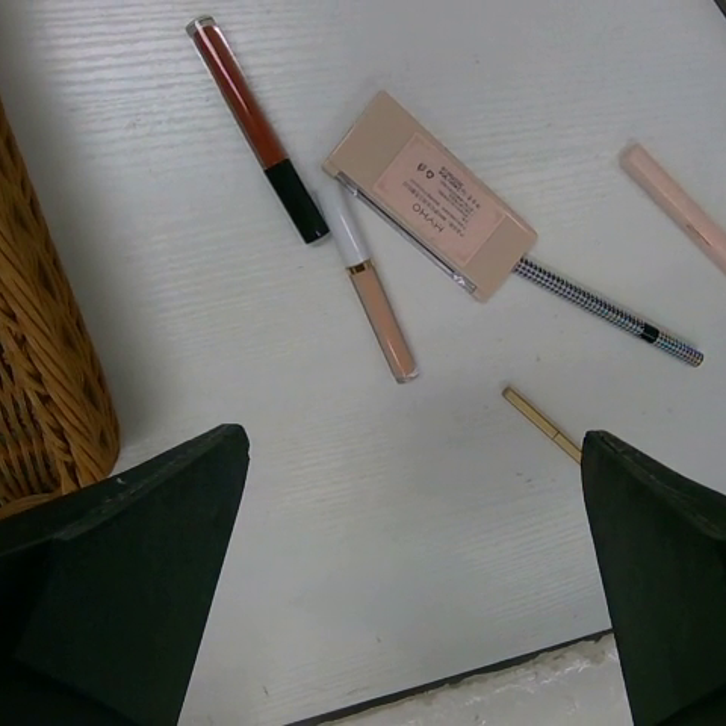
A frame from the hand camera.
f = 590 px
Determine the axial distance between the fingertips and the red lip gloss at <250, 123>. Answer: 16.9 cm
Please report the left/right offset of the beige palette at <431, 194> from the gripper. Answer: 0.4 cm right
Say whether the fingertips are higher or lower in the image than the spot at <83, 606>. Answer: higher
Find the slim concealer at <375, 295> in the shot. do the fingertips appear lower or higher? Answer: lower
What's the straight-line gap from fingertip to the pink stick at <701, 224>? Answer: 24.8 cm
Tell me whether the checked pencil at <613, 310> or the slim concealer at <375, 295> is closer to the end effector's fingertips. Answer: the slim concealer
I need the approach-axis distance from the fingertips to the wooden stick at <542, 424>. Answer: 10.8 cm
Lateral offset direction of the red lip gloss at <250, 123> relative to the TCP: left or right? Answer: left
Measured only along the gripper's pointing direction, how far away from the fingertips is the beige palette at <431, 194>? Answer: 16.4 cm
